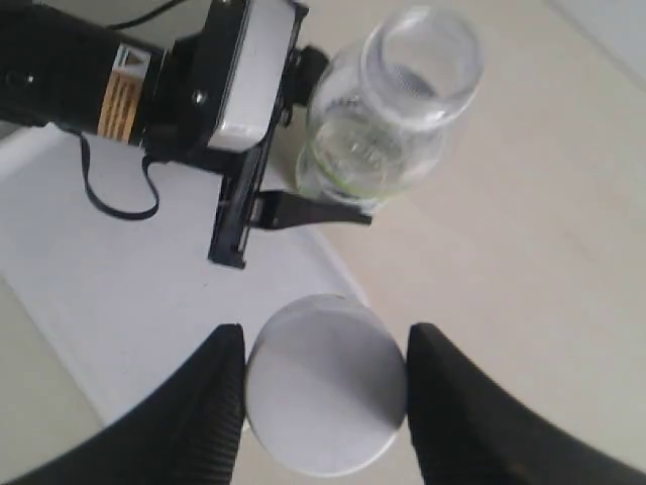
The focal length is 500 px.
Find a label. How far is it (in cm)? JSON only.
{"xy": [124, 88], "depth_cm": 22.7}
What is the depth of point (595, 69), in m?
0.403
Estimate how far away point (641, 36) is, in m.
0.354
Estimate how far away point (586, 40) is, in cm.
39.7
